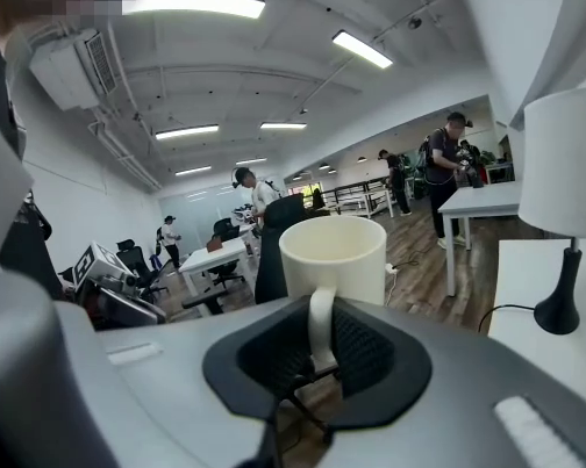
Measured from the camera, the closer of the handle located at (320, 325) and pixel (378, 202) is the handle located at (320, 325).
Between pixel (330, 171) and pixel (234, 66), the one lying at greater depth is pixel (330, 171).
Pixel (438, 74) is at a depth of 1.76 m.
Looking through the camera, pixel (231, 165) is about 5.75 m away.
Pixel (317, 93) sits 3.39 m from the camera.
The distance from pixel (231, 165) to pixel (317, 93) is 3.71 m.
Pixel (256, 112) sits 3.97 m from the camera.
